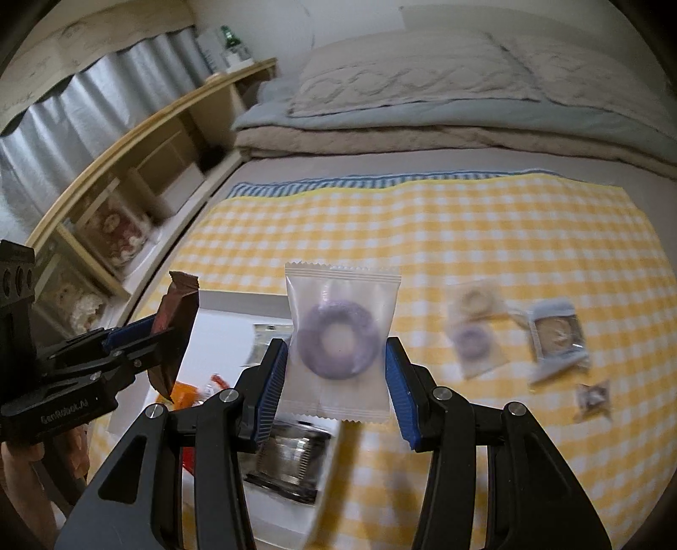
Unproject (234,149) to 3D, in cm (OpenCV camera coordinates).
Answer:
(-36.0, -47.1, 82.2)

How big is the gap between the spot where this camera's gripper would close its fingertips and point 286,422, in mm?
150

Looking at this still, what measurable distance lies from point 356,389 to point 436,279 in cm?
23.3

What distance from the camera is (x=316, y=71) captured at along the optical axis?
2.002 ft

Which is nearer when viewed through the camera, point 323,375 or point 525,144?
point 323,375

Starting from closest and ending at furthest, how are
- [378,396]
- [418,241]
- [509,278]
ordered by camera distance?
[378,396], [509,278], [418,241]

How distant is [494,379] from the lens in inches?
8.49

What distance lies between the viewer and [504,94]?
1.379 feet

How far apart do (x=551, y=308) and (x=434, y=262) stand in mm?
165

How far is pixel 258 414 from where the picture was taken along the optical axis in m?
0.071

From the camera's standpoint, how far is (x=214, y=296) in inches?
14.10

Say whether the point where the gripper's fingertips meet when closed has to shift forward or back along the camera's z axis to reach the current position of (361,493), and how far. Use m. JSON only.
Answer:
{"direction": "forward", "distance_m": 0.055}

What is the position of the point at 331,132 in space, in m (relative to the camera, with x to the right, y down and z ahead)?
(-0.006, -0.382, 0.605)

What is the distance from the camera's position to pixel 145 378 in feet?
1.033

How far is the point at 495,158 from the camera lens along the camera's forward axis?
458mm

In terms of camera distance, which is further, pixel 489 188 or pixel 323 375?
pixel 489 188

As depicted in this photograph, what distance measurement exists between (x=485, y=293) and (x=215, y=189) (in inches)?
28.38

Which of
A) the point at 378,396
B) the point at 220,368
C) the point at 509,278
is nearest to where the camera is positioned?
the point at 378,396

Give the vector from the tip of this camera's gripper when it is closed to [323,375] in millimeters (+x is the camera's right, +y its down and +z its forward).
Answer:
(-6, 8, -12)

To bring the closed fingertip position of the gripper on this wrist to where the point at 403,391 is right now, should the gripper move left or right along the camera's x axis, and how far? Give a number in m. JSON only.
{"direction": "right", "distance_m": 0.023}

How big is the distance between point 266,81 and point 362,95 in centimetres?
48.1

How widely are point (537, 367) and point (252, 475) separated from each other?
309mm

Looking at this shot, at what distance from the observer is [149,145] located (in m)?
0.564

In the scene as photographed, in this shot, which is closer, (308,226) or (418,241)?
(418,241)

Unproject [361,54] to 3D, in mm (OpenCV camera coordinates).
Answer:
(83, -672, 566)

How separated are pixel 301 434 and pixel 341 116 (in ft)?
2.203

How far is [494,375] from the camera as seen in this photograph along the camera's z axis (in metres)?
0.218
